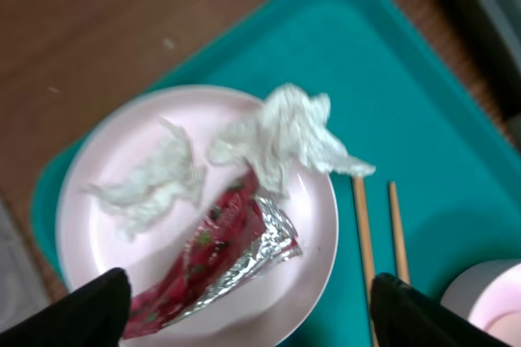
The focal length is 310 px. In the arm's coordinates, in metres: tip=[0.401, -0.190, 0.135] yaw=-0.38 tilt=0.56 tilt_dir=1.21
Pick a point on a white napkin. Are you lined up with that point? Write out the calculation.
White napkin: at (282, 135)
Spot straight below the gripper: (252, 245)
Offset right in the image ~ 0.017 m
Offset up in the image ~ 0.067 m
Image right, in the arm's axes = (cos(yaw), sin(yaw)) = (cos(-0.38), sin(-0.38)) = (0.929, -0.371)
Image up, in the arm's axes = (-sin(yaw), cos(yaw)) = (0.371, 0.929)
Move = offset right * image right + offset up * image up = 0.017 * (0.929, -0.371) + 0.067 * (0.371, 0.929) = (0.041, 0.056) m
New position = tip + move = (0.401, -0.190) + (0.041, 0.056) = (0.442, -0.134) m
Length of the move = sqrt(0.041**2 + 0.056**2) = 0.069 m
Lined up (within 0.02 m)? 0.069 >= 0.02, so no
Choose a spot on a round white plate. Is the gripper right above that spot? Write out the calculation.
Round white plate: at (256, 316)
Spot straight below the gripper: (252, 245)
Offset right in the image ~ 0.003 m
Offset up in the image ~ -0.053 m
Image right, in the arm's axes = (cos(yaw), sin(yaw)) = (cos(-0.38), sin(-0.38)) = (0.929, -0.371)
Image up, in the arm's axes = (-sin(yaw), cos(yaw)) = (0.371, 0.929)
Move = offset right * image right + offset up * image up = 0.003 * (0.929, -0.371) + (-0.053) * (0.371, 0.929) = (-0.017, -0.050) m
New position = tip + move = (0.401, -0.190) + (-0.017, -0.050) = (0.384, -0.240) m
Length of the move = sqrt((-0.017)**2 + (-0.050)**2) = 0.053 m
Lined up (within 0.02 m)? 0.053 >= 0.02, so no
